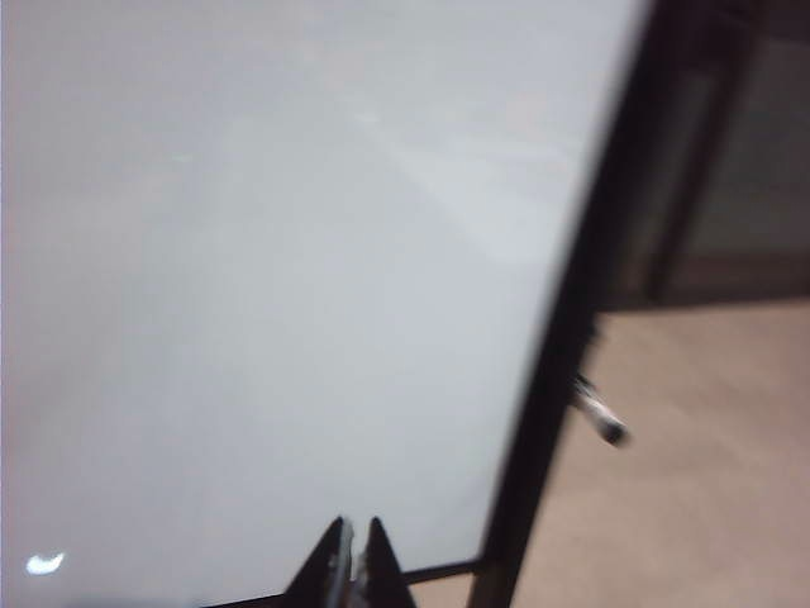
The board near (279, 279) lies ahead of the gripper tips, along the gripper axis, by 8.6 inches.
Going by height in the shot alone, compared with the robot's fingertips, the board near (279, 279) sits higher.
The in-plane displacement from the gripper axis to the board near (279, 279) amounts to 2.8 inches to the left and 3.0 inches down.
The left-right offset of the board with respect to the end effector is 2.8 inches to the left.
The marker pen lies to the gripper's right.
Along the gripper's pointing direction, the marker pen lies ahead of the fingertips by 9.4 inches.
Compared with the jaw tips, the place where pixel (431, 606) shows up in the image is lower.
